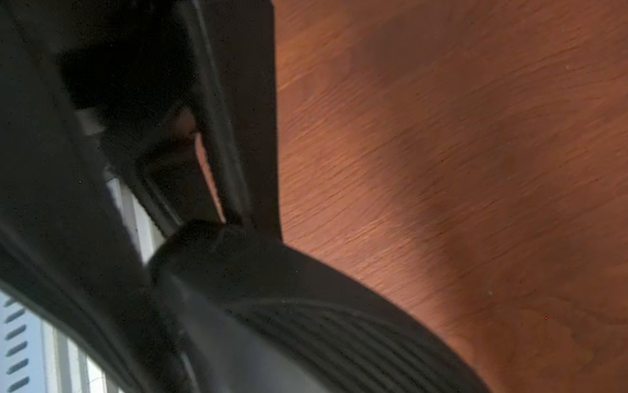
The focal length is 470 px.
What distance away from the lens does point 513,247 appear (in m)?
0.205

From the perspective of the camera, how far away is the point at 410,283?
0.221 meters

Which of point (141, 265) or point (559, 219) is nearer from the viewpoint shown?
point (141, 265)

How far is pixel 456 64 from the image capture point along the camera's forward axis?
25.3 cm

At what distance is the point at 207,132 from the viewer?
9.7 cm

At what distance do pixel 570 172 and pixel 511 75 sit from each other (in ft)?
0.191

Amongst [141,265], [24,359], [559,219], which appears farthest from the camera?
[24,359]

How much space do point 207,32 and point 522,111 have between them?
182mm

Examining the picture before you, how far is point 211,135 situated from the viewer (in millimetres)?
96

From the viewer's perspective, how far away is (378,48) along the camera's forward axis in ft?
0.920

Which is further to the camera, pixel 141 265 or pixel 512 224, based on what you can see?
pixel 512 224

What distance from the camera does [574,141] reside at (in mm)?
209

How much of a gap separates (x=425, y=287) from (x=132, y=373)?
0.532 ft

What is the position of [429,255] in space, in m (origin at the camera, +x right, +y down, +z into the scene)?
(0.057, 0.027, 0.222)

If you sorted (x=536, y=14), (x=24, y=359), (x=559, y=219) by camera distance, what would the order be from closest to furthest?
(x=559, y=219), (x=536, y=14), (x=24, y=359)

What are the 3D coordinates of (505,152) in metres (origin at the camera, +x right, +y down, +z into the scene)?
(0.095, -0.020, 0.223)

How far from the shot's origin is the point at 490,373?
190 millimetres

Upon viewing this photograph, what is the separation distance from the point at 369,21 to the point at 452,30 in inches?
2.11

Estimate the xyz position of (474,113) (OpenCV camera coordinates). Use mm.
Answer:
(84, -40, 238)

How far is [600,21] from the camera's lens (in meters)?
0.224

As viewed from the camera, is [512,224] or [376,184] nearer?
[512,224]

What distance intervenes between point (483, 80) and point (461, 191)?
0.058 metres

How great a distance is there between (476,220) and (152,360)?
174mm
